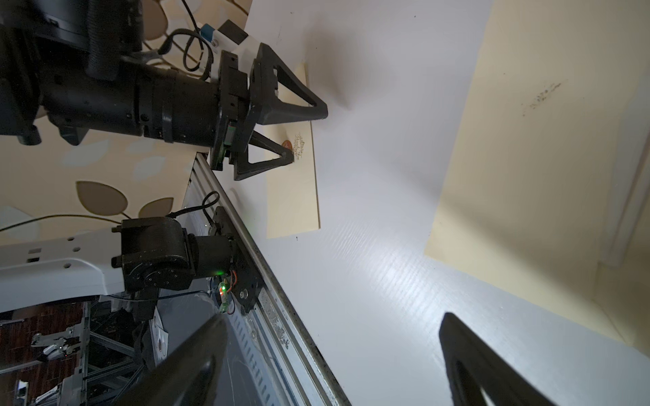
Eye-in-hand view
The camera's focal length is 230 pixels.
Seen from the camera, the surface at [108, 70] lies at a depth of 6.6 inches.
Between the surface at [333, 273] and the surface at [385, 384], the object deeper in the scene is the surface at [333, 273].
From where the picture was taken, the surface at [490, 237] is about 6.3 inches away.
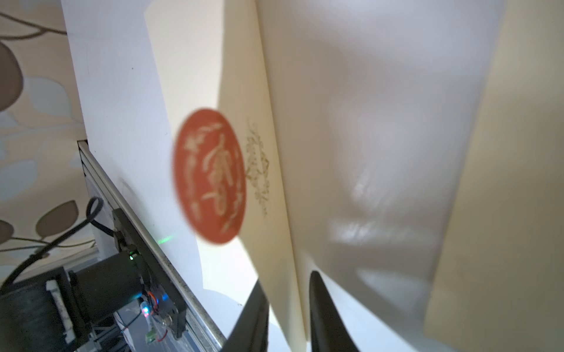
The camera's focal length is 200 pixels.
Seen from the camera, the surface at [479, 69] lies at a depth of 2.1 inches.
Between the surface at [357, 128] and the surface at [51, 204], the object deeper in the scene is the surface at [51, 204].
From where the picture was taken, the surface at [140, 188] is about 9.8 inches away.
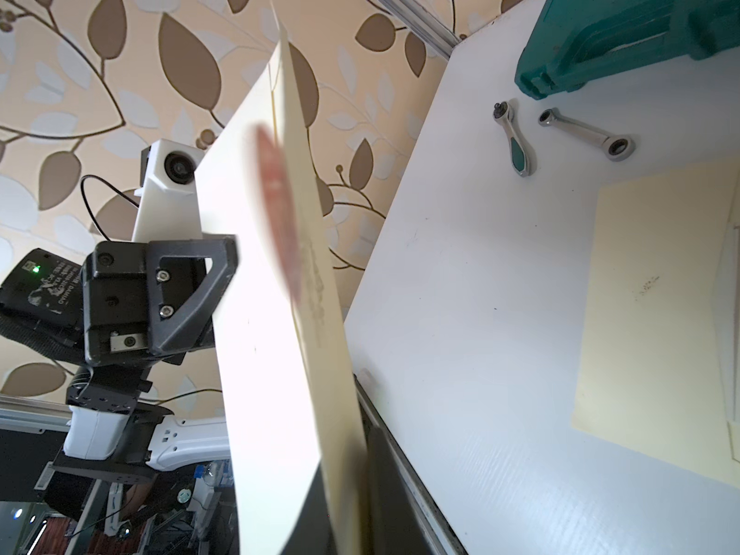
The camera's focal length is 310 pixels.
Seen from the camera, the surface at [721, 151] lies at a depth of 10.0 inches.
Between the surface at [556, 90] and the surface at [127, 139], the object deeper in the scene is the surface at [127, 139].
From where the picture was taken, the surface at [62, 80] is about 19.5 inches away.
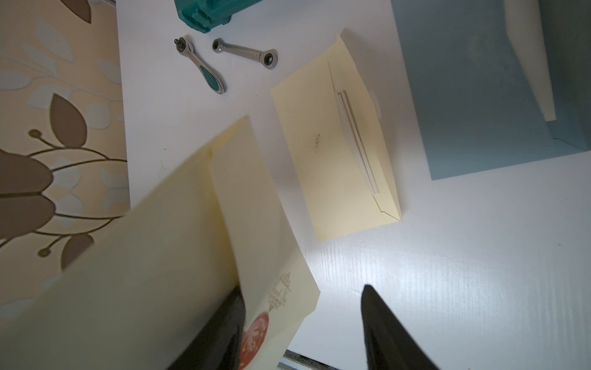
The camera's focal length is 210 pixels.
Seen from the camera, the surface at [528, 41] lies at a depth of 7.3 inches.
Between the surface at [460, 134] and the surface at [291, 329], the object deeper in the scene is the surface at [460, 134].
From where the picture was taken, the surface at [495, 332] is about 8.0 inches away.
